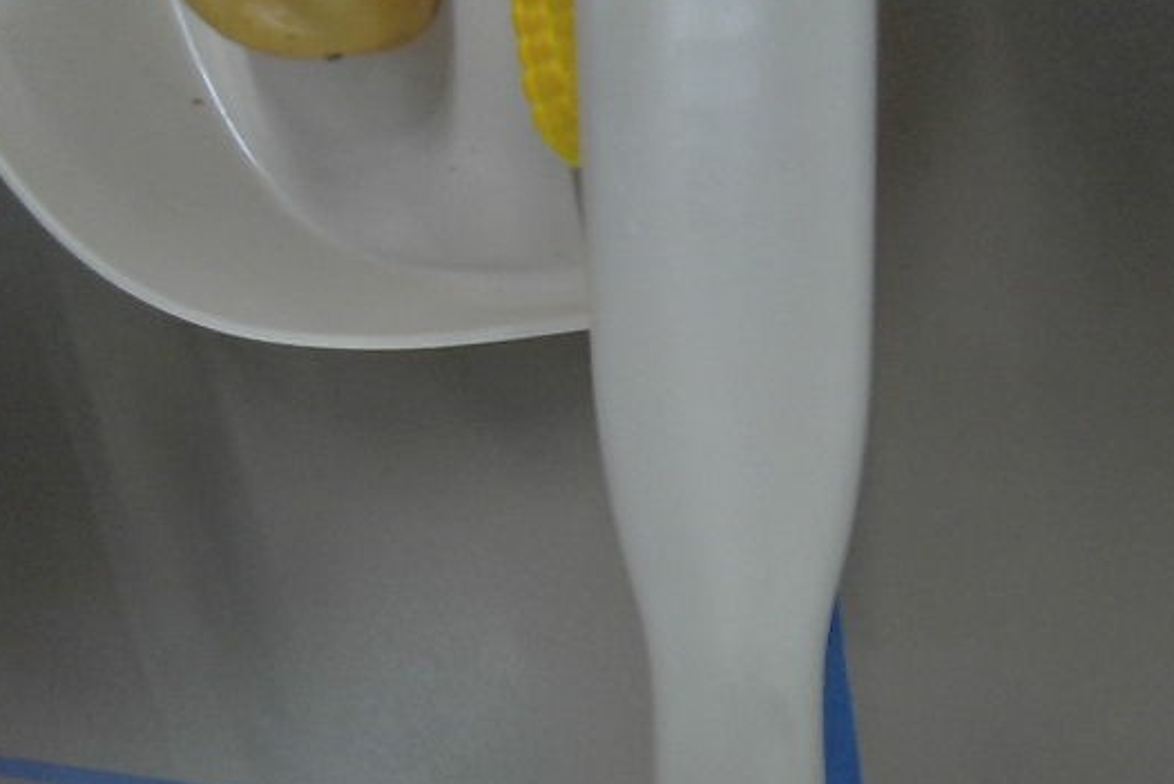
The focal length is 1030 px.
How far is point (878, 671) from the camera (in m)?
0.251
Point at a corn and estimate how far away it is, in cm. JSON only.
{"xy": [552, 72], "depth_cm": 18.5}
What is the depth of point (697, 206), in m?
0.105
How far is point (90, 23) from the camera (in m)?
0.251
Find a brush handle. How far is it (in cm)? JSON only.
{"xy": [726, 81], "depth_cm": 10.3}
